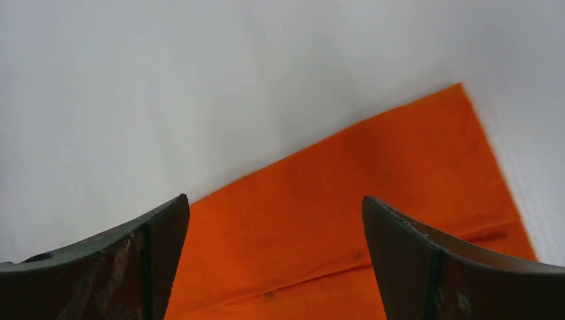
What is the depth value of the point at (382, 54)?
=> 21.3 cm
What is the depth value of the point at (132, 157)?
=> 31.4 cm
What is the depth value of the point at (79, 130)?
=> 34.8 cm
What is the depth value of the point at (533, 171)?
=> 18.1 cm
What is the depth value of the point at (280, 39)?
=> 24.4 cm
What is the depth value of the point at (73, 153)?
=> 35.3 cm
